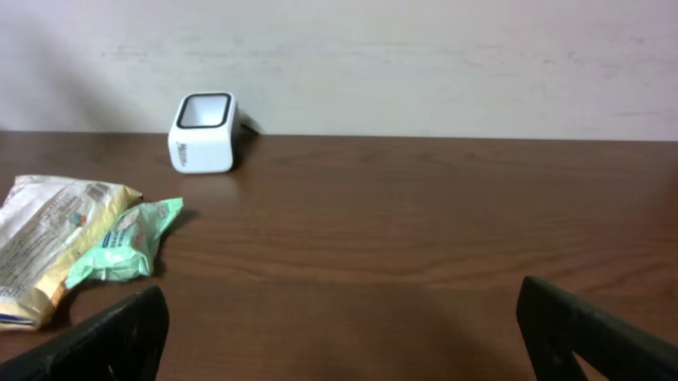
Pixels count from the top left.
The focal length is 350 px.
Query: With respect to the green packet near (119, 258), does a leftward slide of the gripper in the camera image move it away from it or toward it?
Result: toward it
Query: A robot must accept the correct claim about distance to the camera. Which does it accept: the white barcode scanner is nearer or the green packet near (119, 258) is nearer?
Result: the green packet is nearer
Query: If this photo were rotated 90 degrees clockwise, would the white barcode scanner end up nearer the bottom or top?
Result: top
Query: Is the white barcode scanner inside a full-height crop that spans from the image's left edge to the gripper?
Result: yes
